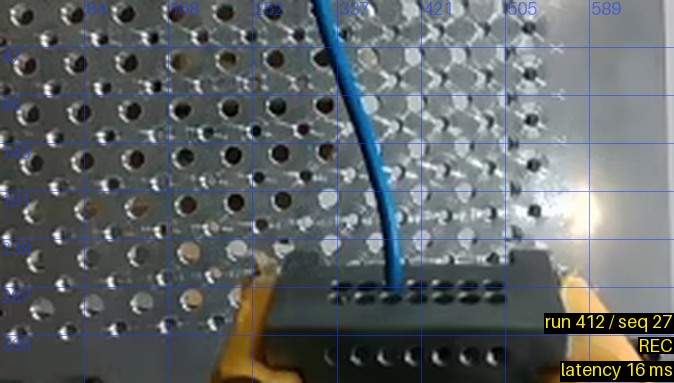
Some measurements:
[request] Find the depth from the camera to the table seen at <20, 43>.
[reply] 0.353 meters
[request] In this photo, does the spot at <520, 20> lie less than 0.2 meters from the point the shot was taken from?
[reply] no
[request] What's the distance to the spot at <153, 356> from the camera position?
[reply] 0.360 meters
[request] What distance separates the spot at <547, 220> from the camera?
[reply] 0.362 meters
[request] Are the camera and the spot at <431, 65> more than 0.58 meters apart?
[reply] no
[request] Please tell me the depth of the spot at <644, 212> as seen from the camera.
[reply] 0.363 meters
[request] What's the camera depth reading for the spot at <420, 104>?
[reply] 0.361 meters
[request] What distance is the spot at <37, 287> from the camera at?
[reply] 0.357 meters
